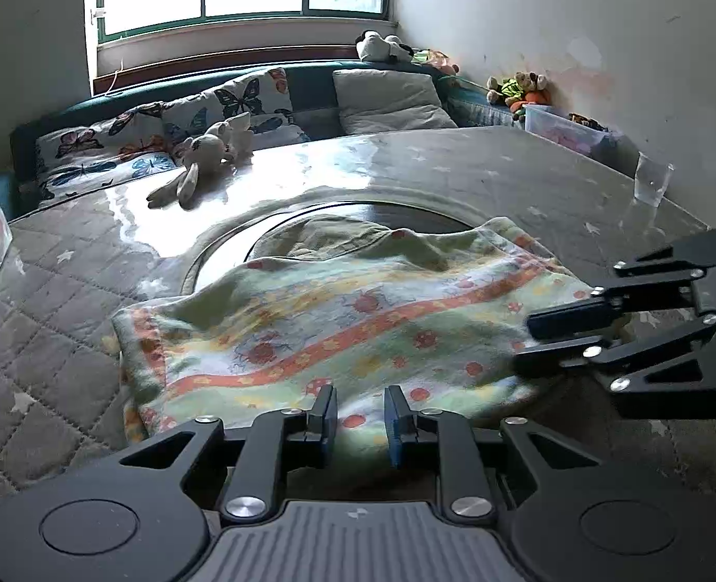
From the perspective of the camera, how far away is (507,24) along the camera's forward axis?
1667 millimetres

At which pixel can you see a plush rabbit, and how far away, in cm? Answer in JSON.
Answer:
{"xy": [200, 159], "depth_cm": 43.2}

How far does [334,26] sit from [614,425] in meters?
2.783

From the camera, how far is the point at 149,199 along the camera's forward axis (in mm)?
385

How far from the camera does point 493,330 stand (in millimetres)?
214

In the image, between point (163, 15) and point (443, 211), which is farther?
point (163, 15)

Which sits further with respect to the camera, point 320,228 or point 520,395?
point 320,228

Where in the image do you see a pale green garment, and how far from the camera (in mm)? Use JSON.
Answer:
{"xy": [335, 321], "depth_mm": 213}

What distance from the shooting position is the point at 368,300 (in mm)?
224

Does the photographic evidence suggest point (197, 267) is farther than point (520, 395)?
Yes

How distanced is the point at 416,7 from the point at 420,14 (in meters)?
0.078

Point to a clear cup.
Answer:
[651,180]

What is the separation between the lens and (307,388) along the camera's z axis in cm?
17.9

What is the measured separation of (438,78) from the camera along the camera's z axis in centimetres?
198.8

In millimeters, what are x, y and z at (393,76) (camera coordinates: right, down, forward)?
(184, -1121, 1793)

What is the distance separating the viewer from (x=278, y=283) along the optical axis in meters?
0.237

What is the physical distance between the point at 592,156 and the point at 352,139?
4.235 ft

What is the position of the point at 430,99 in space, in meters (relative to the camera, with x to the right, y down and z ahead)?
(0.391, -1.043, 1.888)

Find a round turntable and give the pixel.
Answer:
(357, 214)

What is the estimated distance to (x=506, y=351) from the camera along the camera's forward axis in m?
0.202

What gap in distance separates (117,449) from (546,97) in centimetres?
217.9
